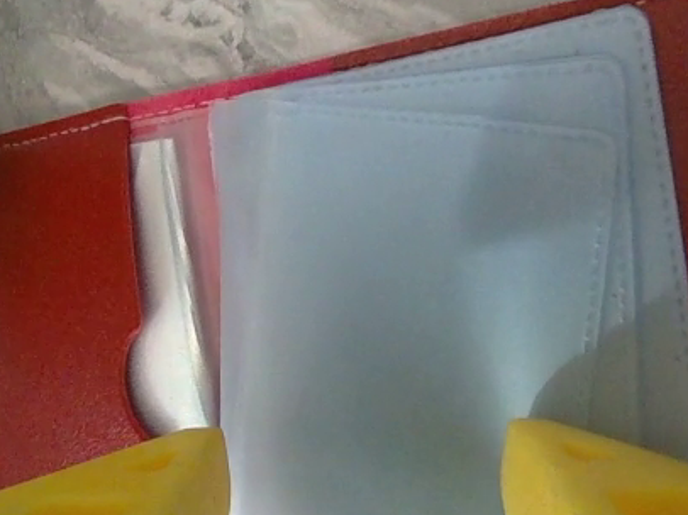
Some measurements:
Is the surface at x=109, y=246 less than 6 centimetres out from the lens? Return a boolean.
False
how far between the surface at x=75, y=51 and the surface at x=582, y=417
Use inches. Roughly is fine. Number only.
4
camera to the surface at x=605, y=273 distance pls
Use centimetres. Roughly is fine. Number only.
9
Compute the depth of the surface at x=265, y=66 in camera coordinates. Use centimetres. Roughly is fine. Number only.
11
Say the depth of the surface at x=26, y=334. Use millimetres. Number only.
146
